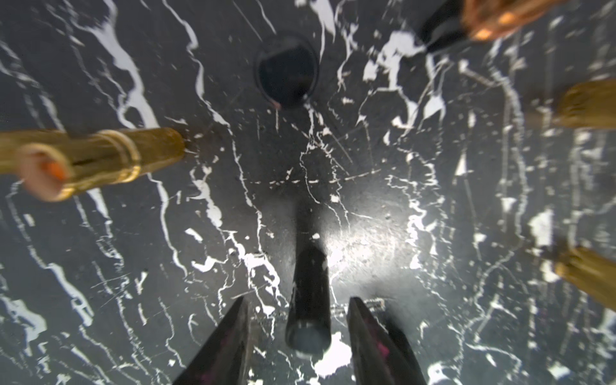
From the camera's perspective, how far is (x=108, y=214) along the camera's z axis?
133 millimetres

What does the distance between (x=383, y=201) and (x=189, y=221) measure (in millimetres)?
114

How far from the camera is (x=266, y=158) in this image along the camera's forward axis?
11.5 cm

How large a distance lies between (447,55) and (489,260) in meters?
0.106

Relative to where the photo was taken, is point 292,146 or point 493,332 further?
point 493,332

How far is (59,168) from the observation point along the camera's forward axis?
6.4 cm

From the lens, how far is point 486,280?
0.126 metres

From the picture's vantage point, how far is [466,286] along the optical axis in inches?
5.04

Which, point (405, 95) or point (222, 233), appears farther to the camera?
point (222, 233)

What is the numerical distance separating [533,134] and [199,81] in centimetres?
16.3

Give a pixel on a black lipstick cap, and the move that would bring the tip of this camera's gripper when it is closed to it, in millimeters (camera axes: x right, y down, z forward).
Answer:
(310, 310), offset (4, -2, -4)

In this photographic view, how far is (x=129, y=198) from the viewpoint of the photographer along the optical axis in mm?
129

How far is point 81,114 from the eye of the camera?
117mm

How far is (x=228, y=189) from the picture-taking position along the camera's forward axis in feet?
0.401

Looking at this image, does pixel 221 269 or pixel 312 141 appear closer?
pixel 312 141

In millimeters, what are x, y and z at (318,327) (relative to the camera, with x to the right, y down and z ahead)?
(7, 53, 87)

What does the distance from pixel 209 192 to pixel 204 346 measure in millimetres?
77

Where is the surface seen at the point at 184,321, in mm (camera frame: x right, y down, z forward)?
(-83, 90, 154)
